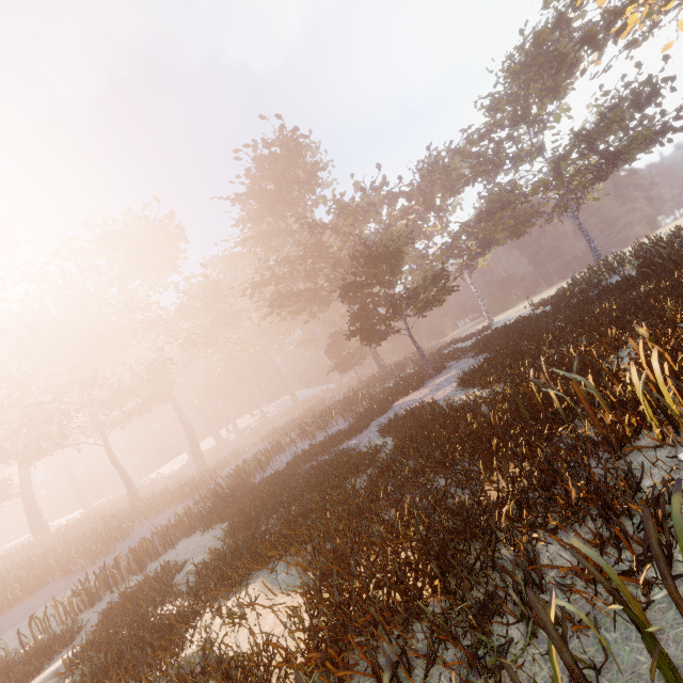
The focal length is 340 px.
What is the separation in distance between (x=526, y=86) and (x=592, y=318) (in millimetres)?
25138

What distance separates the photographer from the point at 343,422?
74.8 feet

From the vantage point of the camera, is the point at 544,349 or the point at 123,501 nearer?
the point at 544,349

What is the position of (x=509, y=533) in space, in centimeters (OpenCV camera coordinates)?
(203, 232, 413)

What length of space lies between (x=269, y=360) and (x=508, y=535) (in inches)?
2703

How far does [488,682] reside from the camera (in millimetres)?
2924

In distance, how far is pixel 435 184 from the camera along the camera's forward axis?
126ft

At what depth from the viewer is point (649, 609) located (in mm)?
2787

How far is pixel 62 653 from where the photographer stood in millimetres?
9547

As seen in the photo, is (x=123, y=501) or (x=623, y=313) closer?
(x=623, y=313)

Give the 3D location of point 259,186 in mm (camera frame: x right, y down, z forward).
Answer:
(-7979, -15175, 33375)

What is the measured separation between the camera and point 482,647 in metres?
3.28

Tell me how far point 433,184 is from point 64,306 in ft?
151

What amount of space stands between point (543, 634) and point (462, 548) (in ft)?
5.19

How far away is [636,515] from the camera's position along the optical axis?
12.2ft

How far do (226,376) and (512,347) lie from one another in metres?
67.2

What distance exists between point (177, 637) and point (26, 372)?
123ft

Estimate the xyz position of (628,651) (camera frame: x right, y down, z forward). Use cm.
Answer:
(219, 237, 261)

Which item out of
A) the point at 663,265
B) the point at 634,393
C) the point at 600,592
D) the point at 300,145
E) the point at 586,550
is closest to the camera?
the point at 586,550

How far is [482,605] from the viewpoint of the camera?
3.52 meters

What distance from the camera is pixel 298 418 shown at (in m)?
43.0

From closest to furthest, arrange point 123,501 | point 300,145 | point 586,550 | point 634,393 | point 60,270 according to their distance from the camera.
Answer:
point 586,550 < point 634,393 < point 300,145 < point 60,270 < point 123,501

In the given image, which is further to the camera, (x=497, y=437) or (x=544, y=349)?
(x=544, y=349)
